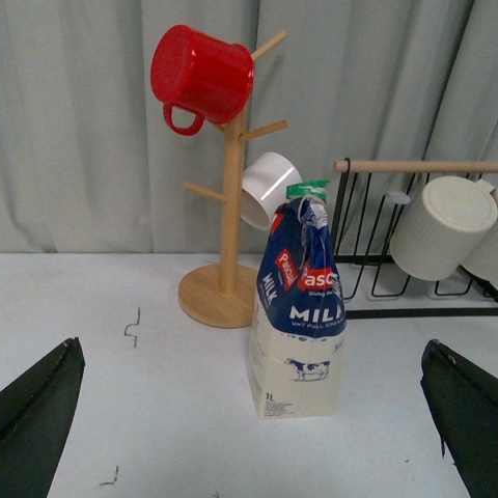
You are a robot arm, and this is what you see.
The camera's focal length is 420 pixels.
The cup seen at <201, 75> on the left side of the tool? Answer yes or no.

yes

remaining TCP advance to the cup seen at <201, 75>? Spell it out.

twelve inches

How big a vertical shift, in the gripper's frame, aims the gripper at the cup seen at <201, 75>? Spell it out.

one inch up

